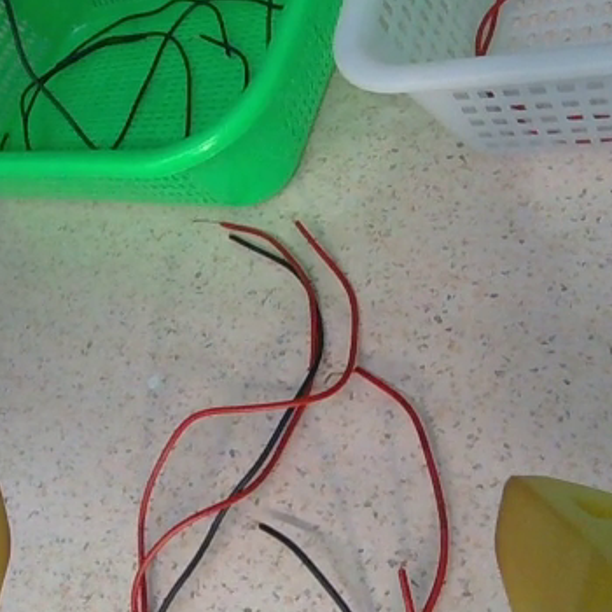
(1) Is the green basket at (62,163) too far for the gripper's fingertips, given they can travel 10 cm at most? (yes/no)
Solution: yes
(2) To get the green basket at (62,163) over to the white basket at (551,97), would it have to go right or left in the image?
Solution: right
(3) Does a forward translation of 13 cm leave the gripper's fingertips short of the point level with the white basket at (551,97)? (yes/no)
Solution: yes
